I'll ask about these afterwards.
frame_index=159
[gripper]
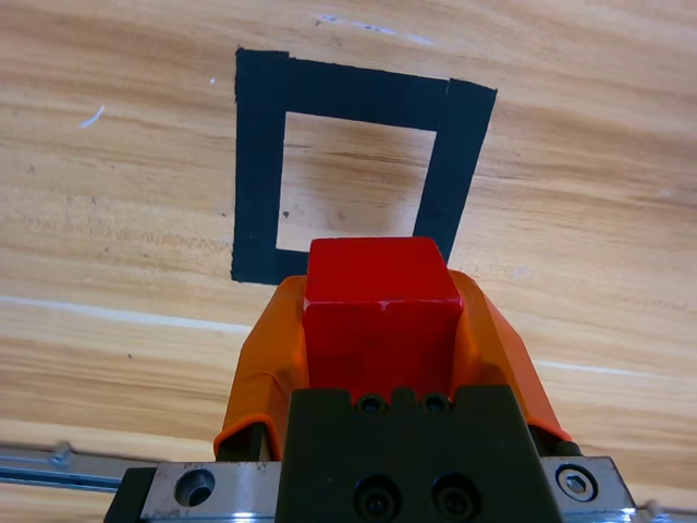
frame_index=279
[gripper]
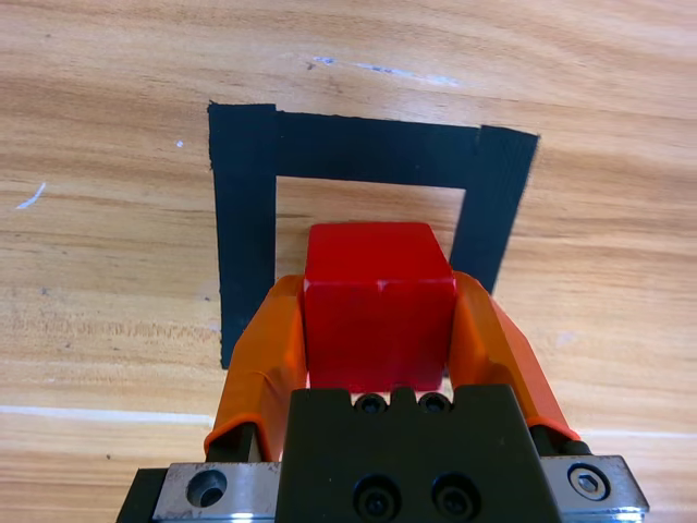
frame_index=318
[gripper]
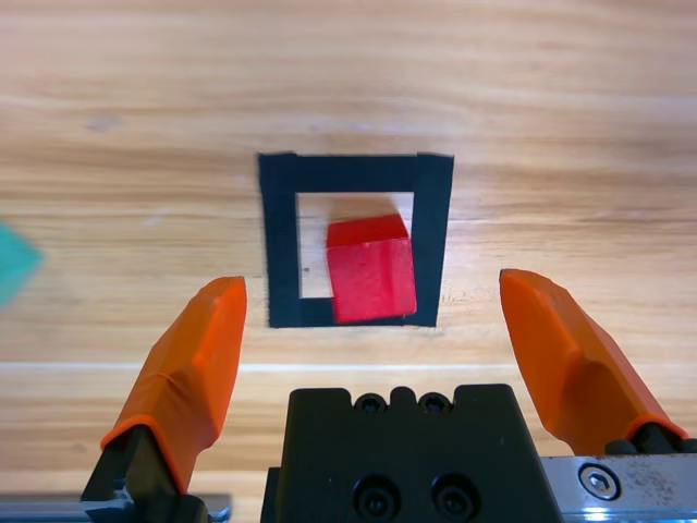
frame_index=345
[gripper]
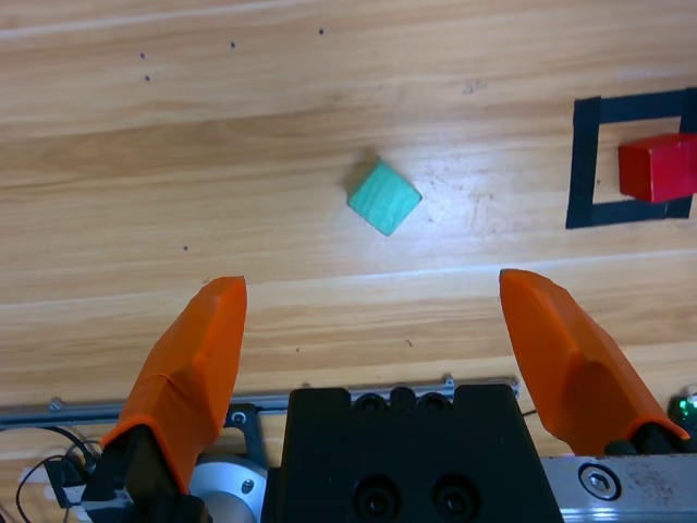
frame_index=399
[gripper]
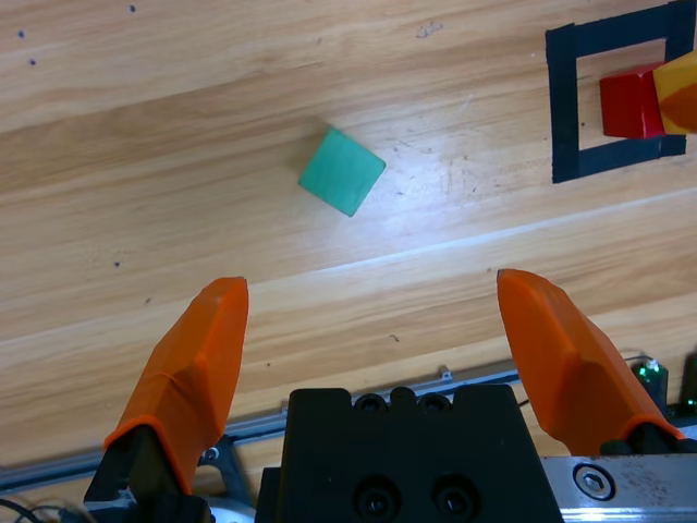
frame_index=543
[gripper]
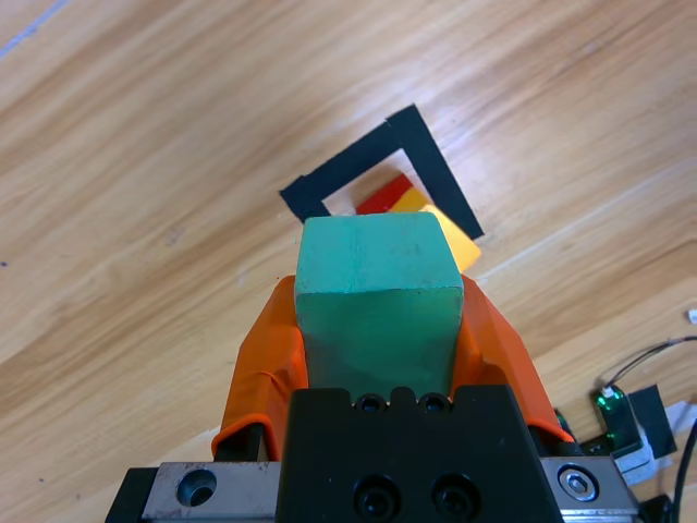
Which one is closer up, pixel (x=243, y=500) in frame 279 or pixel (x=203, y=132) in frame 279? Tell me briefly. Looks like pixel (x=243, y=500) in frame 279.
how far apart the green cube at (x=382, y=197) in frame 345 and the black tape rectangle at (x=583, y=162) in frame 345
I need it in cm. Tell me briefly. 16.9 cm or so.
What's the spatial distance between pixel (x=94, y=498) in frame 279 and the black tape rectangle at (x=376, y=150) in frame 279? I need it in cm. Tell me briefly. Close to 21.7 cm.
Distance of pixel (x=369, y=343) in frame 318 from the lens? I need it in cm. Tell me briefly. Roughly 26.5 cm from the viewpoint.
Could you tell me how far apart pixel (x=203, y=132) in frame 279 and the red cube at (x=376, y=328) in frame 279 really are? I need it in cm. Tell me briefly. About 7.9 cm.
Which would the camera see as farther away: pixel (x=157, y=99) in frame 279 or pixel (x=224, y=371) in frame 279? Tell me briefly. Farther: pixel (x=224, y=371) in frame 279
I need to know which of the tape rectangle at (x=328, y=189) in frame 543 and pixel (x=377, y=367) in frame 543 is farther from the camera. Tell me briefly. The tape rectangle at (x=328, y=189) in frame 543.
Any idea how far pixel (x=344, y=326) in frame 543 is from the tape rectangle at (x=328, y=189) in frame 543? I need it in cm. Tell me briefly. The distance is about 18.3 cm.
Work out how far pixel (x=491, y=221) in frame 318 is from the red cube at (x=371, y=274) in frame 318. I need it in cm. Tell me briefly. About 8.1 cm.
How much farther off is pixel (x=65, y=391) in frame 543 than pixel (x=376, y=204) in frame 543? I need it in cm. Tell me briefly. It's 6.4 cm deeper.
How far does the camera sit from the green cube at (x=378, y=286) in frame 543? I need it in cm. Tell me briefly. Close to 10.7 cm.
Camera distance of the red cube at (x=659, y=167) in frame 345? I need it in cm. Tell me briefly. I'd say 30.2 cm.
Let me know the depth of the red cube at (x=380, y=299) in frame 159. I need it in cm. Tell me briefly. It's about 10.8 cm away.
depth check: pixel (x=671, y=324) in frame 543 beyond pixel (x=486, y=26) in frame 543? yep
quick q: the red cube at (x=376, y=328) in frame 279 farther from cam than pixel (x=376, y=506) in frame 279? yep
